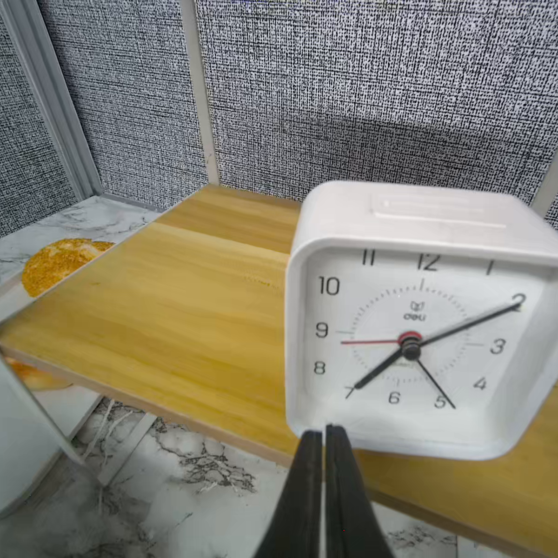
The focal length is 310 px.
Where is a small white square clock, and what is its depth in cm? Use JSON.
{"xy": [444, 299], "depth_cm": 9.7}
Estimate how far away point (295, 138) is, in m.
0.486
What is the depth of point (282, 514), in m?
0.064
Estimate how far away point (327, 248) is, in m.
0.093
